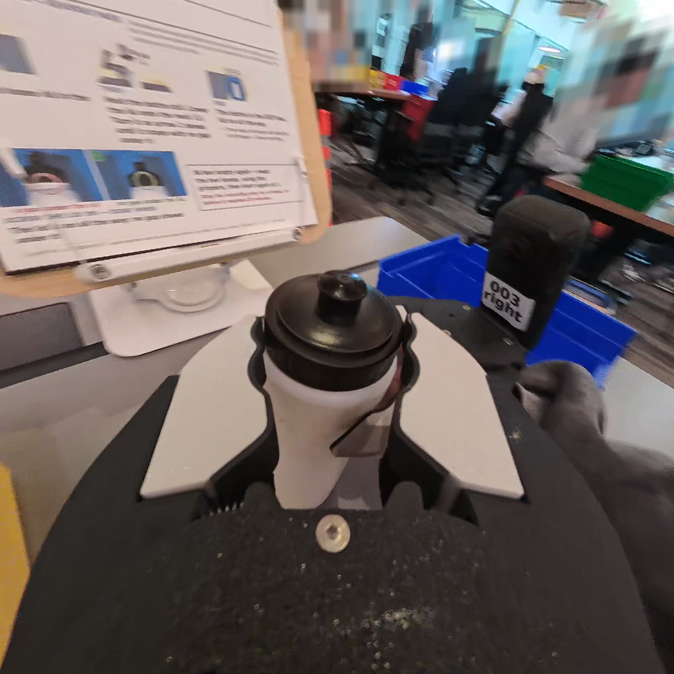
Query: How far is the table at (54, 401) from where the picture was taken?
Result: I'd say 11.0 inches.
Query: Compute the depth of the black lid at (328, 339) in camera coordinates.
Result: 4.5 inches, roughly.
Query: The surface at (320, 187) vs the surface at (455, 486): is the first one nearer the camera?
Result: No
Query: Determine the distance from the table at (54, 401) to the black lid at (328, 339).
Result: Approximately 12.8 inches.
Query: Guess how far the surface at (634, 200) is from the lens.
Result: I'd estimate 45.8 inches.
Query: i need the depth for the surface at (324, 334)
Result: I'd estimate 4.5 inches.
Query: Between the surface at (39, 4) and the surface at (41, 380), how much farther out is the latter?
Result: The gap is 3.8 inches.
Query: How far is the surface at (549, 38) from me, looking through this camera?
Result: Around 165.5 inches.
